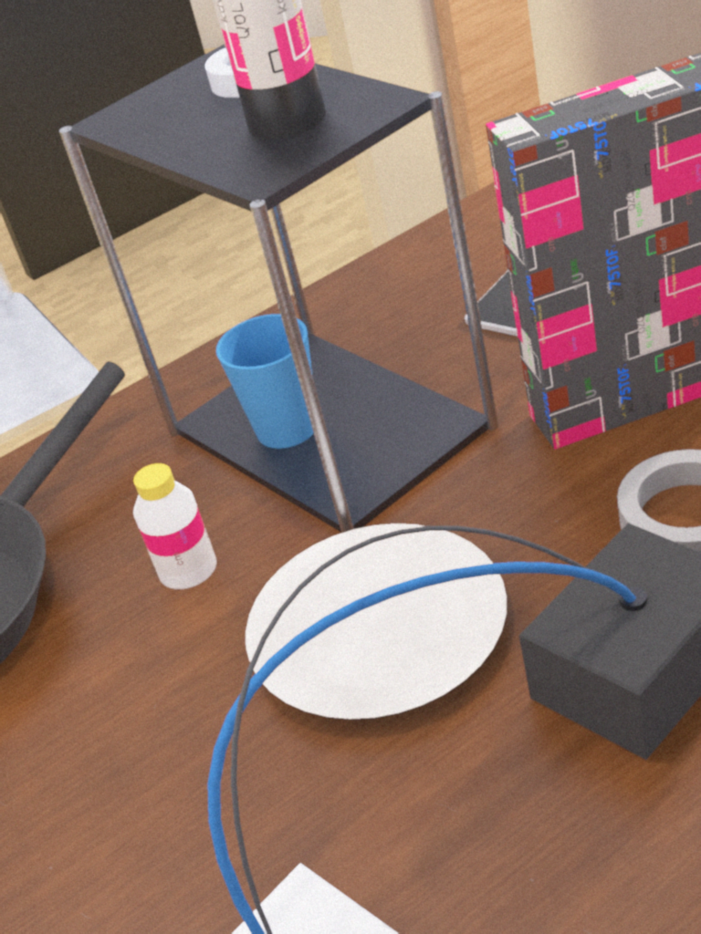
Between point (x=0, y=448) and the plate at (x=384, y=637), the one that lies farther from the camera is point (x=0, y=448).
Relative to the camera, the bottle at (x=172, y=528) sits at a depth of 108.8 centimeters.
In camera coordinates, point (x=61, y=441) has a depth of 123.1 centimeters.
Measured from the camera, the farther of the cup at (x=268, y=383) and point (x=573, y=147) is the cup at (x=268, y=383).
